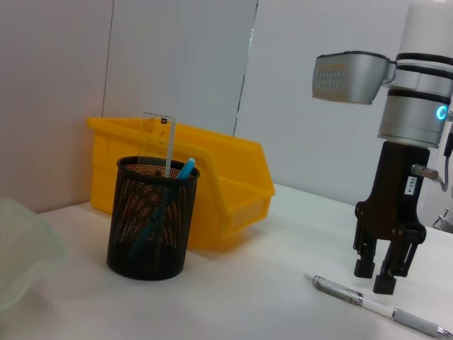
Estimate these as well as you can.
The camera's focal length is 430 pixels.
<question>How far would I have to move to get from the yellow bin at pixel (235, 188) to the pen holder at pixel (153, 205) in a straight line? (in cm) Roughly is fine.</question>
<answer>Approx. 21 cm.</answer>
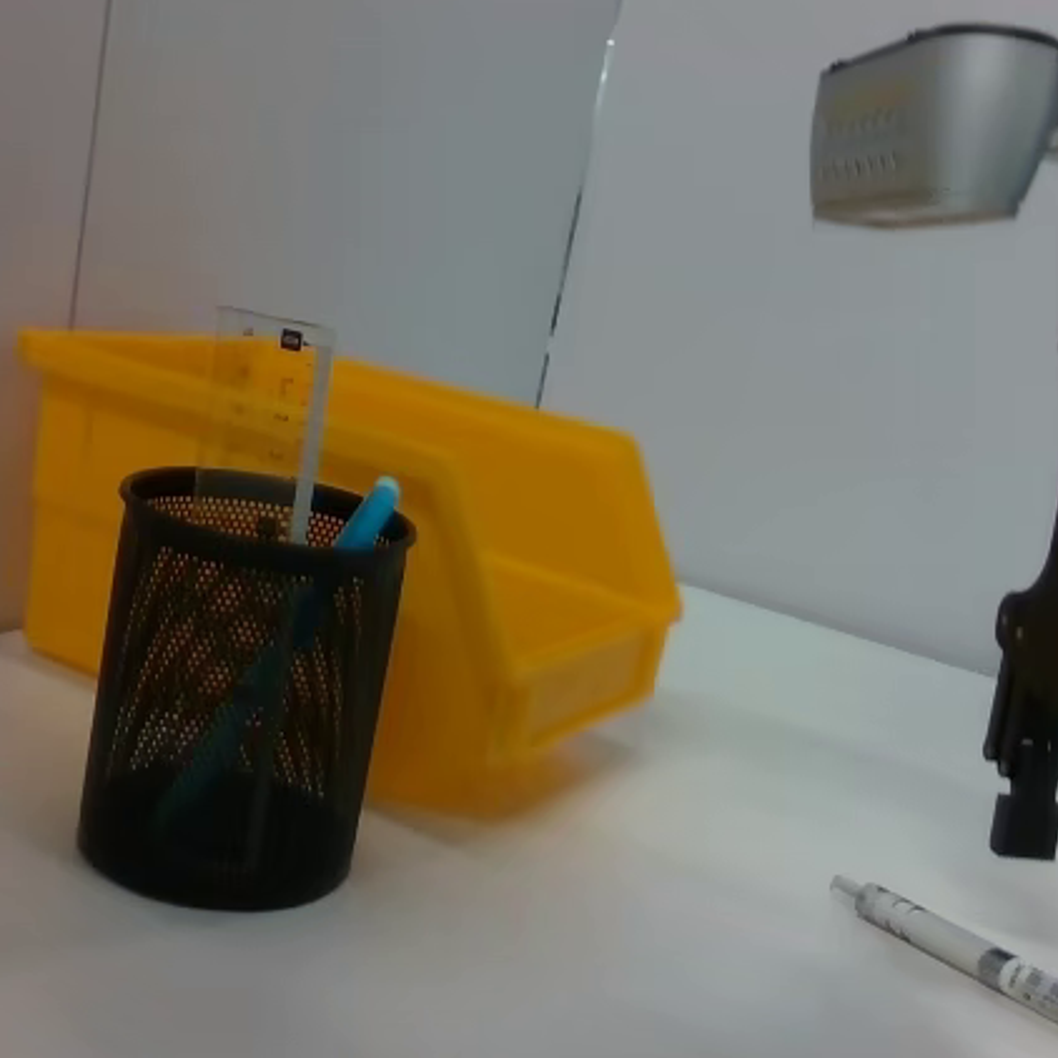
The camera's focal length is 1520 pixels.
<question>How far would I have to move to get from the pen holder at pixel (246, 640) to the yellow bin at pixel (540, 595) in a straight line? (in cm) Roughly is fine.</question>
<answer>Approx. 21 cm.</answer>
